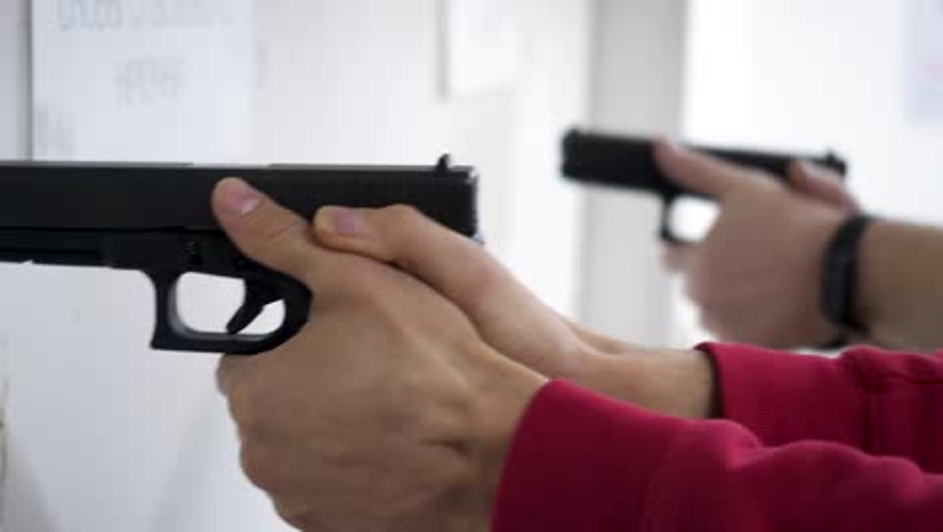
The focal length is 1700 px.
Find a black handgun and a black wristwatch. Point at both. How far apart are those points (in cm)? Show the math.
Black handgun: at (647, 172), depth ≈ 102.6 cm
Black wristwatch: at (843, 275), depth ≈ 94.4 cm
Offset in the image plane ≈ 11.8 cm
Depth offset = 102.6 - 94.4 = 8.2 cm
Total distance = √(offset in the image plane² + depth offset²) = √(11.8² + 8.2²) = 14.4 cm
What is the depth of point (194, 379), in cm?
71.6
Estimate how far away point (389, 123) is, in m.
0.869
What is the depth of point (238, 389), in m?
0.583
